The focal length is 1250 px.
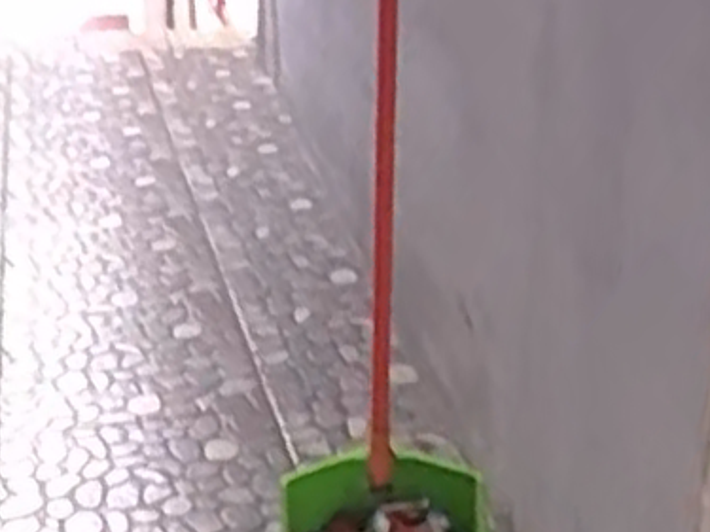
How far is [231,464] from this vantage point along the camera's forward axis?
166.4cm

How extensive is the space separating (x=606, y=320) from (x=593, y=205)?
117 mm

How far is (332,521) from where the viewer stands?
5.029 feet

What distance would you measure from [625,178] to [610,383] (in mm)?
191

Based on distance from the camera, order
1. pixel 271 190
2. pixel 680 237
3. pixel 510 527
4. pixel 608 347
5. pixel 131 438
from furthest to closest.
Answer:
pixel 271 190
pixel 131 438
pixel 510 527
pixel 608 347
pixel 680 237

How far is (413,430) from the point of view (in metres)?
1.747

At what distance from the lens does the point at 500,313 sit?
1497 millimetres

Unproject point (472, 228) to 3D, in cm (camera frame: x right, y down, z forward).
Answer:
(15.0, -4.8, 159.5)

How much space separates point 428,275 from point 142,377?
473 mm

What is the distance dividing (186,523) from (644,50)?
84.9 cm

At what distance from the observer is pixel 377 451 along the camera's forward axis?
1.547 meters

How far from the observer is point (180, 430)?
1.746 meters

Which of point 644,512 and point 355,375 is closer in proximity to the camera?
point 644,512

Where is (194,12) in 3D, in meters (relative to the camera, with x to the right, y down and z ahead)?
(-0.337, -0.532, 2.643)

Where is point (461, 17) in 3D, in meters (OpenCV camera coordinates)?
(0.124, -0.289, 1.463)

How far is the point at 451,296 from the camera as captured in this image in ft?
5.509

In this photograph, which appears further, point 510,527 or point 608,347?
point 510,527

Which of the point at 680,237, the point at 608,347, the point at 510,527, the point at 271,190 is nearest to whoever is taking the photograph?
the point at 680,237

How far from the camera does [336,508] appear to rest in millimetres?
1554

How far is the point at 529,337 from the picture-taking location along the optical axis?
1.402 metres

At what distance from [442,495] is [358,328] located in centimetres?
48.4

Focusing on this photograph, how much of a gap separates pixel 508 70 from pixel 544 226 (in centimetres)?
17.6

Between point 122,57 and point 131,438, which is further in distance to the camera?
point 122,57
